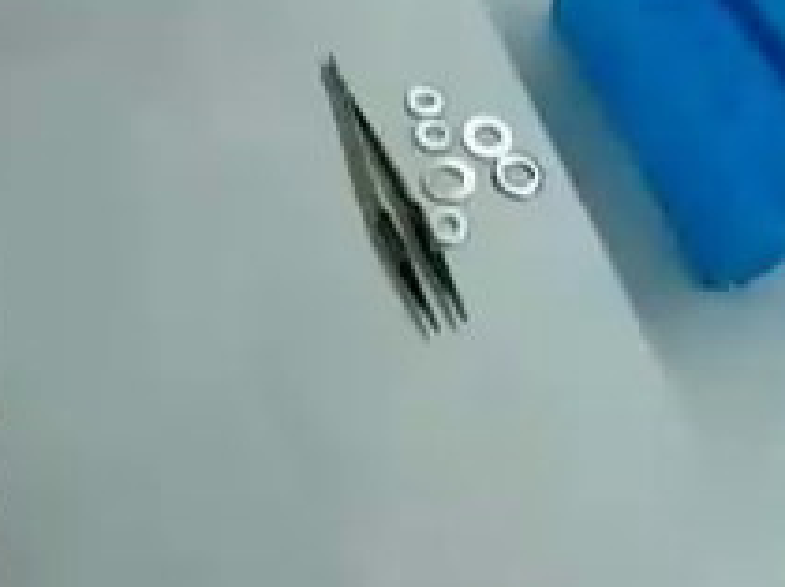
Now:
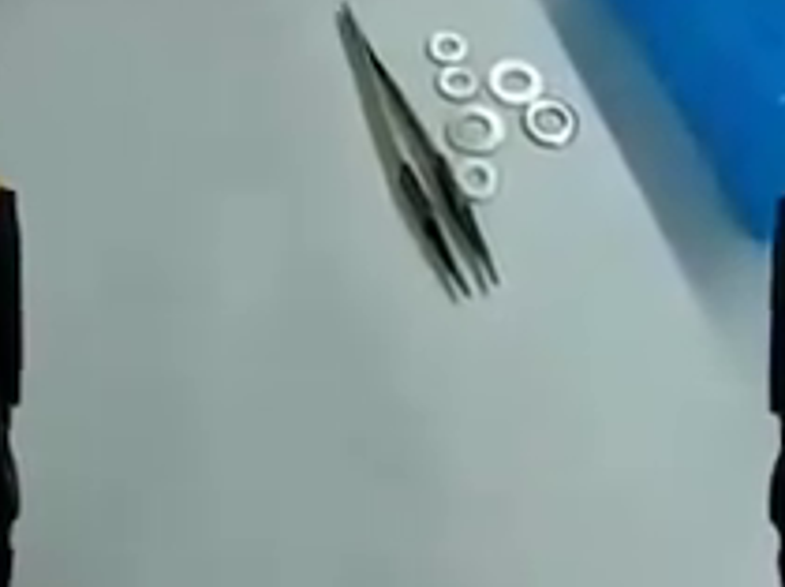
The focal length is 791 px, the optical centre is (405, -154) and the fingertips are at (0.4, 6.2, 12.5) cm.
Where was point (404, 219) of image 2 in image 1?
[380, 260]
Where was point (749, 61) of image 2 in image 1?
[708, 126]
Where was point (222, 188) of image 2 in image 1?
[208, 225]
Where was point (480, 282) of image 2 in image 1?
[450, 320]
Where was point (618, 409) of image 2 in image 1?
[577, 444]
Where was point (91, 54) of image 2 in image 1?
[83, 91]
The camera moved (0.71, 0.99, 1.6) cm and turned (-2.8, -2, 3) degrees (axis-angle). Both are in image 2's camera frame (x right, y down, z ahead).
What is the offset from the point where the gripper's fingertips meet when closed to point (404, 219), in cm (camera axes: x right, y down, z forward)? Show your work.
Match in image 1: (380, 260)
Lens distortion: large, but it has little effect on this depth
With the camera's turn undone = (380, 260) rotated by (2.8, 2, -3) degrees = (428, 212)
Disparity in x = 428 - 404 = 24 px
Pixels from centre = 428 - 405 = 23 px
Depth = (focal length * move right - pixels from centre * move ahead) / disparity = (791 * 0.71 - 23 * 1.6) / 24 = (561.61 - 36.8) / 24 = 524.81 / 24 = 21.9 cm
Right of the camera: about 0.0 cm
Down from the camera: about 11.2 cm
From the fingertips = (right, down, depth) - fingertips = (0.0, 11.2, 21.9) - (0.4, 6.2, 12.5) = (-0.4, 5.0, 9.4) cm
Between the fingers? no
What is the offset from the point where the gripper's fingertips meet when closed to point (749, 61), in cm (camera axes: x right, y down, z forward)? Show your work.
Match in image 1: (708, 126)
Lens distortion: too large to triangulate
Depth by eye: about 22.0 cm
Right of the camera: about 10.6 cm
Down from the camera: about 6.6 cm
From the fingertips = (right, down, depth) - fingertips = (10.6, 6.6, 22.0) - (0.4, 6.2, 12.5) = (10.2, 0.4, 9.5) cm
Between the fingers? no
